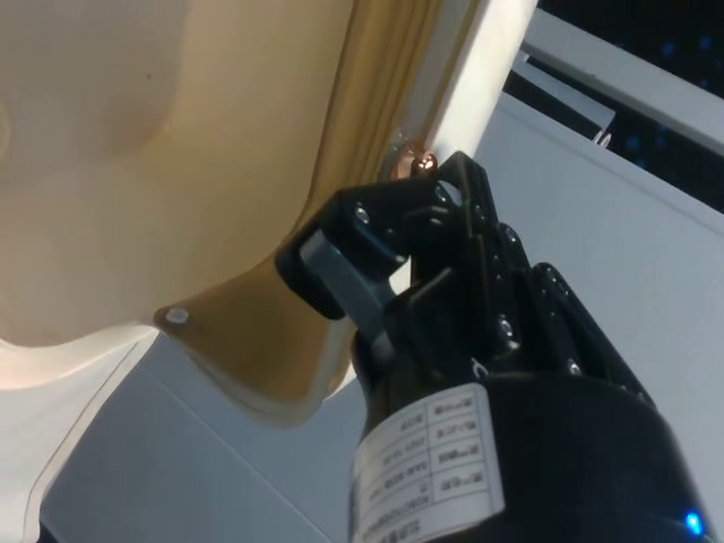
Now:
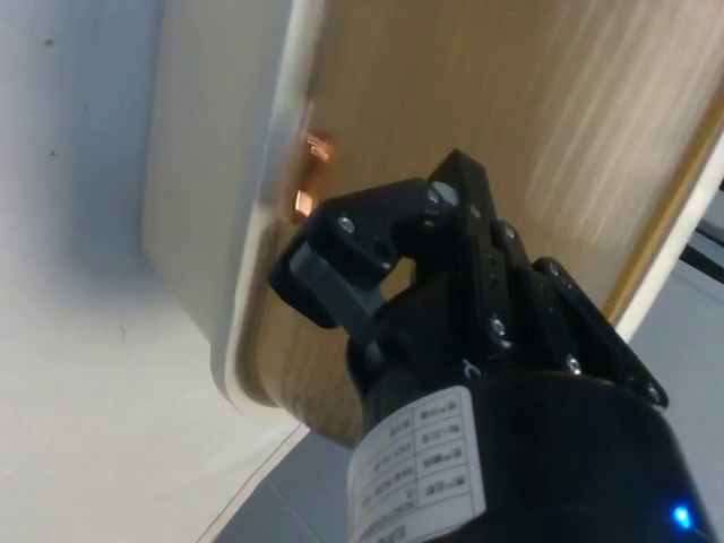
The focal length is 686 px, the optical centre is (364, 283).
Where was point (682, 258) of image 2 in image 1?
[551, 113]
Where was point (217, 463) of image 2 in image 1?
[43, 399]
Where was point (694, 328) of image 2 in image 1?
[560, 186]
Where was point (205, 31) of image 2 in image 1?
out of view
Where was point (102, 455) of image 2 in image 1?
out of view
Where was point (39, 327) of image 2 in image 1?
out of view
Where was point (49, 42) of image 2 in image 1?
out of view
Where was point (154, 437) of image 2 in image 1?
out of view
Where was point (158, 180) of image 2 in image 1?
out of view
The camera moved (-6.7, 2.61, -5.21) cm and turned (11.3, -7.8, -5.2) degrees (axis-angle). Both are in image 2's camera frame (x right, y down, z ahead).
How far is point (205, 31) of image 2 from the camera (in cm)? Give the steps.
Match in image 1: out of view, so can't triangulate
Estimated depth ≈ 32.3 cm
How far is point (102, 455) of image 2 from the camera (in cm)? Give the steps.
Match in image 1: out of view, so can't triangulate
Estimated depth ≈ 53.7 cm
